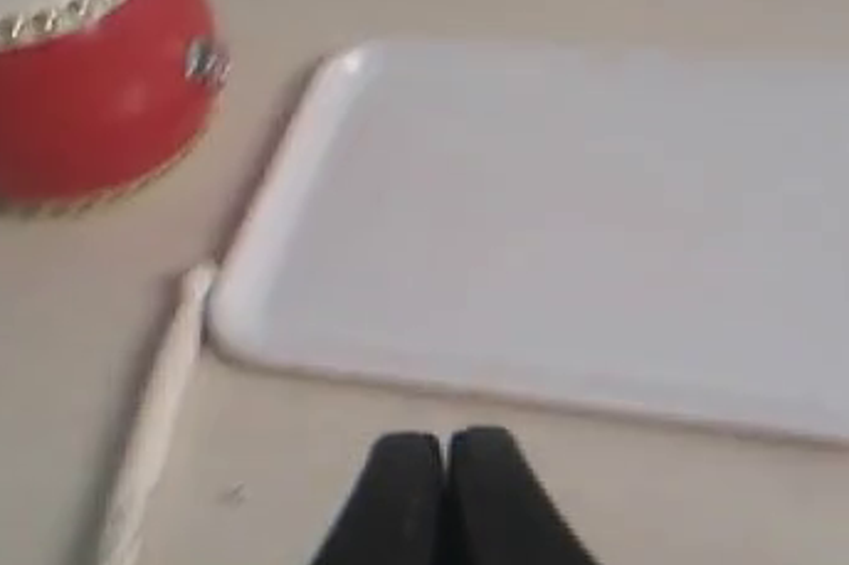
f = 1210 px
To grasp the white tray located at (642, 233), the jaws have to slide right.
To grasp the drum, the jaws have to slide left.
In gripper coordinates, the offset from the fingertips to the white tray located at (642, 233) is 89 mm to the right, 110 mm down and 337 mm forward.
